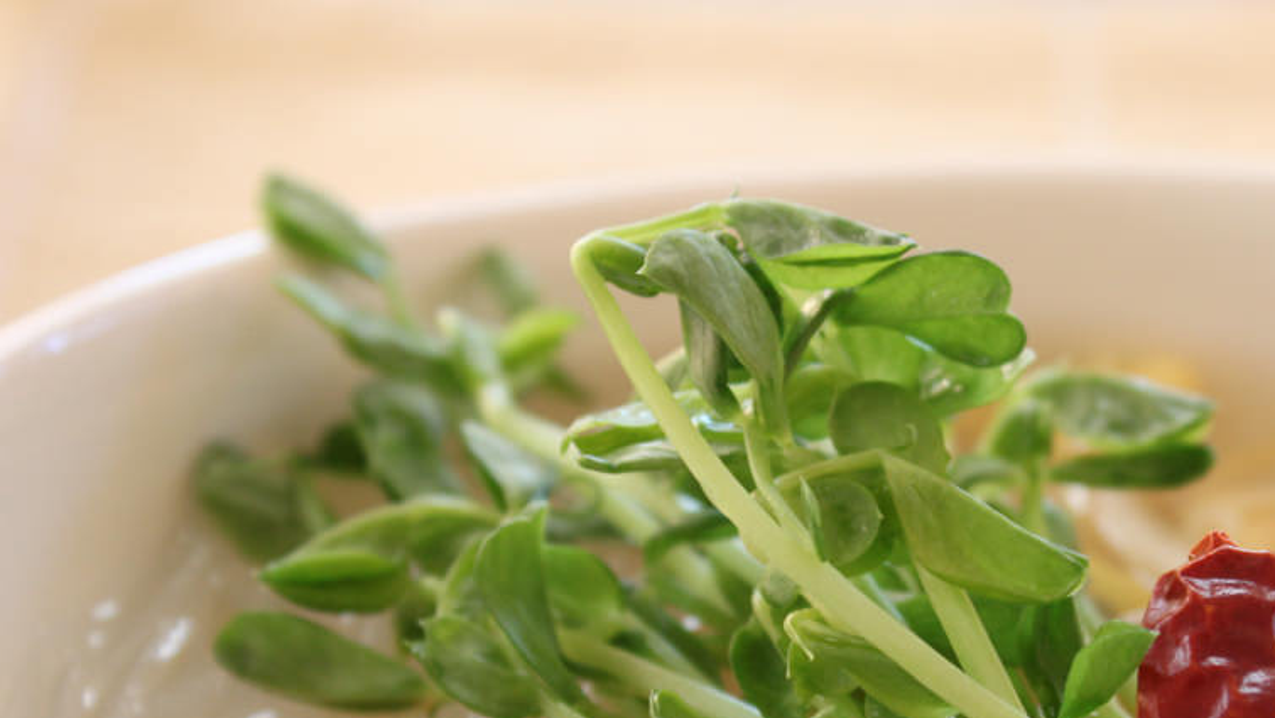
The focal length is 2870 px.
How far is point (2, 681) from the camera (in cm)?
22.4
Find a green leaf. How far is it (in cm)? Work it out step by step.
Location: (406, 531)
Edge pixels: (286, 556), (499, 521)
Apparent span = √((499 − 286)² + (556 − 521)²) = 216 px
Physical span ≈ 1.7 cm
Depth = focal length × physical span ÷ apparent span = 2870 × 1.7 ÷ 216 = 22.6 cm
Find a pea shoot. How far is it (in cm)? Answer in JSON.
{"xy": [801, 646], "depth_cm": 18.8}
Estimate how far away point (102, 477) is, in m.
0.24
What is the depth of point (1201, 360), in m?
0.28
